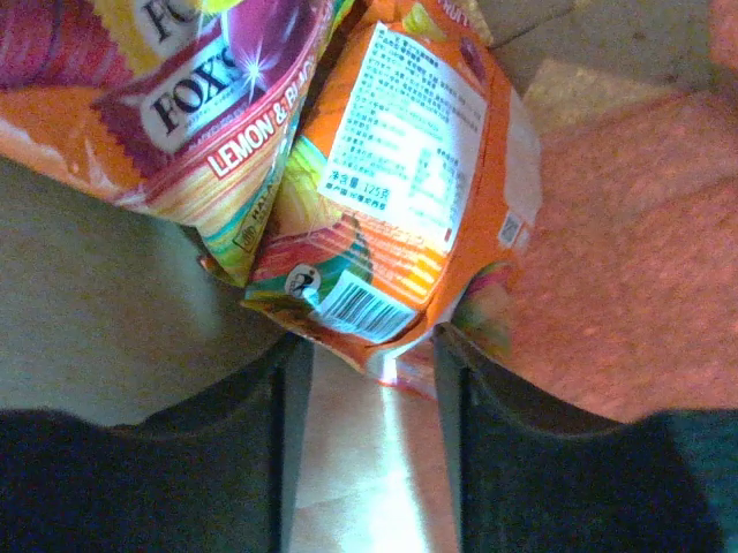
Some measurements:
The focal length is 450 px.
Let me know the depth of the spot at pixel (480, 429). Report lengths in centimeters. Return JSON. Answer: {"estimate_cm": 8.4}
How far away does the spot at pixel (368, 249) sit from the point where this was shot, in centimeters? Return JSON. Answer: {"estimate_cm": 11.7}
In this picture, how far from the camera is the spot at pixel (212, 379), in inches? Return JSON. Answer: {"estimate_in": 5.5}
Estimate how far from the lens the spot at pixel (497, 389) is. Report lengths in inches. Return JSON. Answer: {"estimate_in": 3.5}
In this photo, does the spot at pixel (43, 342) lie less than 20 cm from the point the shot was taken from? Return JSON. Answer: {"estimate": true}
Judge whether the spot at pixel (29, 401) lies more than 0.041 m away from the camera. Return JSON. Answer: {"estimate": true}
